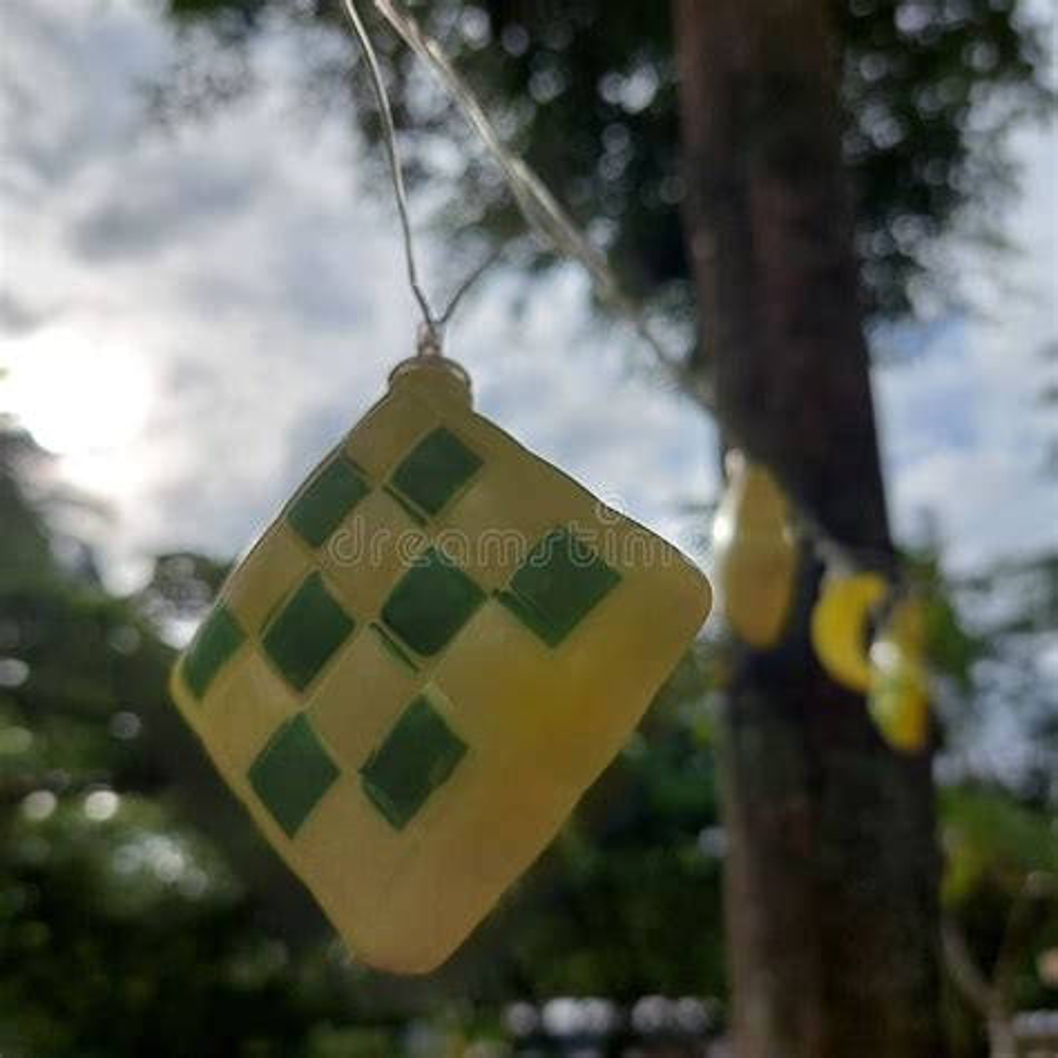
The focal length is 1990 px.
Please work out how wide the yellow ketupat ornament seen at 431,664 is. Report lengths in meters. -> 0.050 m
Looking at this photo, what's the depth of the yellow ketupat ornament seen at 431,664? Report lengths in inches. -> 7.6 in
